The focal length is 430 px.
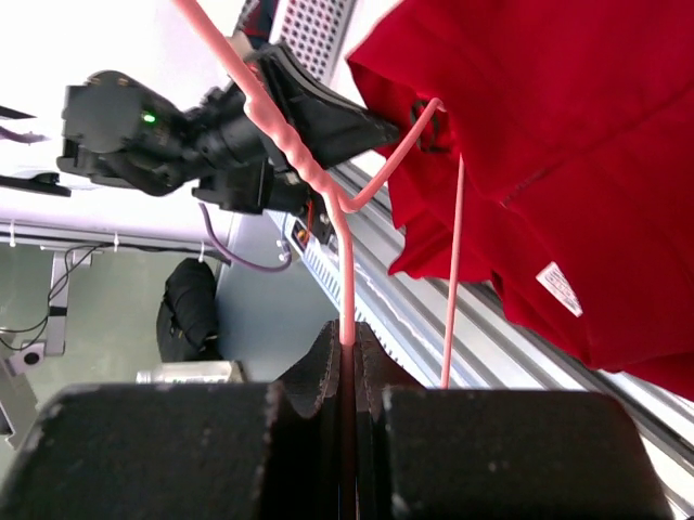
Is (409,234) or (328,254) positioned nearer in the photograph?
(409,234)

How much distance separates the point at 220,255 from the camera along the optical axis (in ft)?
3.040

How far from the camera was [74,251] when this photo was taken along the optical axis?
2.595ft

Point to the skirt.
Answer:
[564,152]

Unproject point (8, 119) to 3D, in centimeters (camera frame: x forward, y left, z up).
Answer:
(43.3, 35.5, 14.9)

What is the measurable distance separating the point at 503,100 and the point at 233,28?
20.4 centimetres

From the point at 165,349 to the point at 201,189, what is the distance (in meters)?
0.537

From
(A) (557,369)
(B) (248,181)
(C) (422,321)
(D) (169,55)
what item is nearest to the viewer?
(A) (557,369)

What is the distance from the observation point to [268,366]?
70.4 cm

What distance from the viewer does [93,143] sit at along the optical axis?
11.56 inches

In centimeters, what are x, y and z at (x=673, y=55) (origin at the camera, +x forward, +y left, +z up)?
(20.8, -16.0, 10.3)

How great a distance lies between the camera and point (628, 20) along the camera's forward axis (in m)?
0.219

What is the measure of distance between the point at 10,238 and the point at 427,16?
0.799 m

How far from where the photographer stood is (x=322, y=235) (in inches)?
22.31

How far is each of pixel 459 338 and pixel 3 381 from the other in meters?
0.738

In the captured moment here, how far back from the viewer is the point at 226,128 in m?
0.341

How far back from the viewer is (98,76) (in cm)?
29.1

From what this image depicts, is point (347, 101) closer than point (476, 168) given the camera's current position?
No
